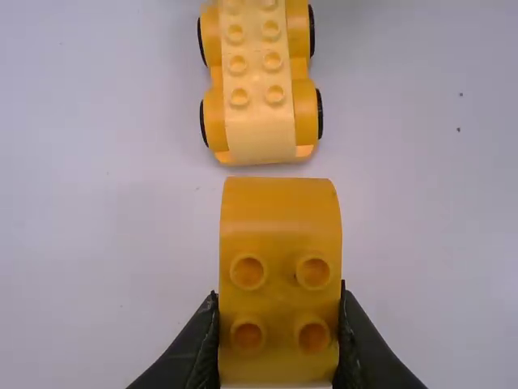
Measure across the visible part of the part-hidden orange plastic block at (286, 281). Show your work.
Physical size ≈ 3.1 cm
Edges: (219, 280), (340, 282)
Size in pixels = √((340 − 219)² + (282 − 280)²) = 121 px
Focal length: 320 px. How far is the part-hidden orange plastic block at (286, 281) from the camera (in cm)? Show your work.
Depth = focal length × physical size ÷ size in pixels = 320 × 3.1 ÷ 121 = 8.2 cm
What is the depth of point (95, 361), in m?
0.169
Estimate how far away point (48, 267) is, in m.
0.178
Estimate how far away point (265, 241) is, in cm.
8.1
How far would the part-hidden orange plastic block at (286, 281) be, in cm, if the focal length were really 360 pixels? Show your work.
Depth = focal length × physical size ÷ size in pixels = 360 × 3.1 ÷ 121 = 9.2 cm
